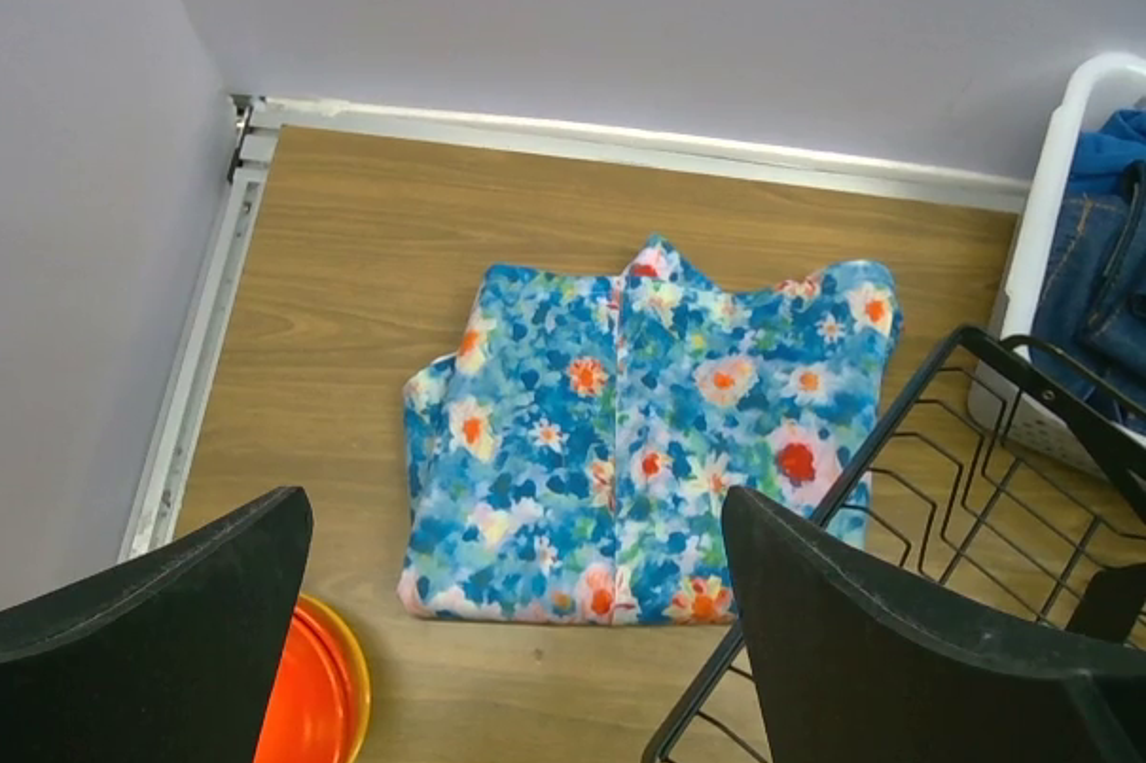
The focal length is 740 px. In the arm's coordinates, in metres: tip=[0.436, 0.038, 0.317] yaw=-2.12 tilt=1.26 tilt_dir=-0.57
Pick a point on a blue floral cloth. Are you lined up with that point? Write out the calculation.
Blue floral cloth: at (584, 434)
Going straight down, the gripper lands at: (497, 636)
Gap right in the picture ≈ 0.048 m
Gap up in the picture ≈ 0.110 m
Picture right, in the arm's axes = (cos(yaw), sin(yaw)) = (cos(-2.12), sin(-2.12)) = (-0.522, -0.853)
Picture up, in the arm's axes = (-sin(yaw), cos(yaw)) = (0.853, -0.522)
Move = gap right · picture right + gap up · picture up = 0.048 · (-0.522, -0.853) + 0.110 · (0.853, -0.522) = (0.069, -0.098) m
Goal = tip + move = (0.436, 0.038) + (0.069, -0.098) = (0.505, -0.060) m
Length of the move = √(0.069² + (-0.098)²) = 0.120 m
Lined up (within 0.02 m)? 0.120 ≥ 0.02, so no
